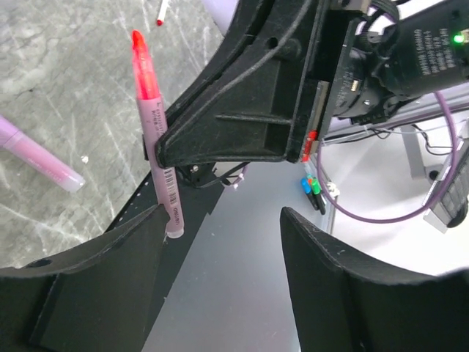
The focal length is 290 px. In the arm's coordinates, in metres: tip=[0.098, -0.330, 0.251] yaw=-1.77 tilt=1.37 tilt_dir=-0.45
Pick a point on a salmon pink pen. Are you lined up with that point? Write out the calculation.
Salmon pink pen: pixel (152, 116)
Spot straight below the gripper: (184, 219)
Error right in the picture ≈ -0.049 m
Error up in the picture ≈ 0.032 m
Picture right, in the arm's axes = (cos(yaw), sin(yaw)) = (cos(-1.77), sin(-1.77)) = (-0.198, -0.980)
Picture up, in the arm's axes = (-sin(yaw), cos(yaw)) = (0.980, -0.198)
Move = error right × picture right + error up × picture up = -0.049 × (-0.198, -0.980) + 0.032 × (0.980, -0.198) = (0.041, 0.042) m
Goal = tip + move = (0.098, -0.330) + (0.041, 0.042) = (0.139, -0.288) m
Length of the move = √(0.041² + 0.042²) = 0.059 m
Lined up (within 0.02 m)? 0.059 ≥ 0.02, so no
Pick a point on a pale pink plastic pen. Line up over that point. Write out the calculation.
Pale pink plastic pen: pixel (13, 139)
Spot straight below the gripper: (184, 219)
Error right in the picture ≈ -0.059 m
Error up in the picture ≈ 0.091 m
Picture right, in the arm's axes = (cos(yaw), sin(yaw)) = (cos(-1.77), sin(-1.77)) = (-0.198, -0.980)
Picture up, in the arm's axes = (-sin(yaw), cos(yaw)) = (0.980, -0.198)
Move = error right × picture right + error up × picture up = -0.059 × (-0.198, -0.980) + 0.091 × (0.980, -0.198) = (0.101, 0.040) m
Goal = tip + move = (0.098, -0.330) + (0.101, 0.040) = (0.199, -0.290) m
Length of the move = √(0.101² + 0.040²) = 0.109 m
Already lined up (within 0.02 m)? 0.109 ≥ 0.02, so no
